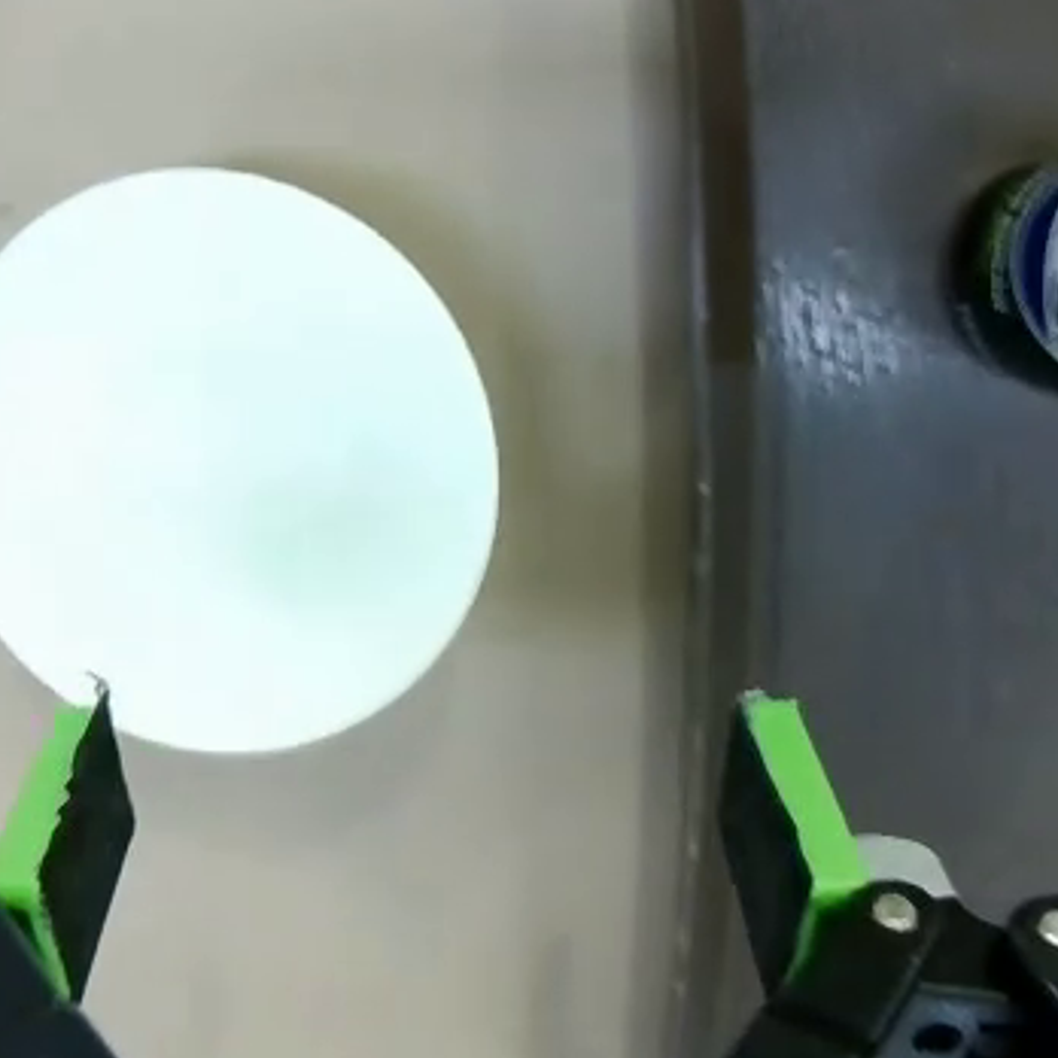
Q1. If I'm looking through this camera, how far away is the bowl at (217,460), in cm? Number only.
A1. 20.7

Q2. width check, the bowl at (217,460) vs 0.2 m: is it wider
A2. no

